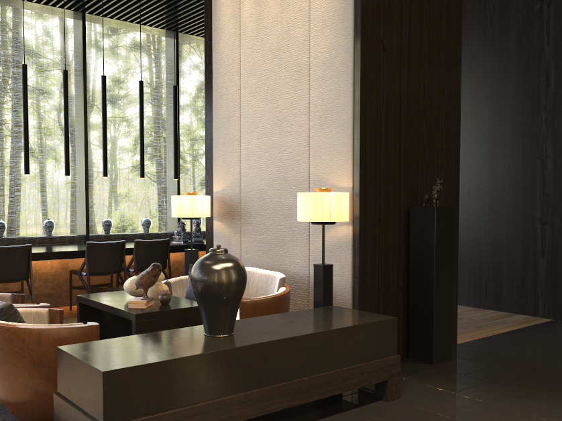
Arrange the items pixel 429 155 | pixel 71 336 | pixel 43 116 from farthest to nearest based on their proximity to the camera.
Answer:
1. pixel 43 116
2. pixel 429 155
3. pixel 71 336

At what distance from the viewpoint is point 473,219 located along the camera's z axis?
23.3 feet

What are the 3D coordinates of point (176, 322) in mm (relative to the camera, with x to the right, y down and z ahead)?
(-720, 771, 4032)

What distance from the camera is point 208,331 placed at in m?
3.18

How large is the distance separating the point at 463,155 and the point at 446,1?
2.55 metres

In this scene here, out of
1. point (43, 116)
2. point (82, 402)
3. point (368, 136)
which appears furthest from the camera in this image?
point (43, 116)

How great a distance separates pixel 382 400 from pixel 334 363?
542 millimetres

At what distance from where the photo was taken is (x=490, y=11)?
693cm

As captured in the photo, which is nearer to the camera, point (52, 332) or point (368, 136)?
point (52, 332)

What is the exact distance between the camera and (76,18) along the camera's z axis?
8.48 m

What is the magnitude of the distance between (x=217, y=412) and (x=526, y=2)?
579cm

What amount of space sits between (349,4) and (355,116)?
0.84m

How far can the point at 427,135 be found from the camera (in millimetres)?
4893

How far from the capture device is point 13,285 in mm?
6736

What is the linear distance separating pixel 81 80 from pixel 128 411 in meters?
6.90

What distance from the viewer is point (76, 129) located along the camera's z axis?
872 cm

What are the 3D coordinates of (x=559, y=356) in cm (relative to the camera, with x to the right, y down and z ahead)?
(225, 118, 478)

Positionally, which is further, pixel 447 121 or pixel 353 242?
pixel 447 121

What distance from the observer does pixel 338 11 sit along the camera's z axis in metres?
4.59

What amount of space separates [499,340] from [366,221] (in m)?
1.95

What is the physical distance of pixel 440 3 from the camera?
4.98 meters

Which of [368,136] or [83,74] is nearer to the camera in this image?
[368,136]

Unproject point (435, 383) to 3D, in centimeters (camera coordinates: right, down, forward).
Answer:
(106, 119, 403)
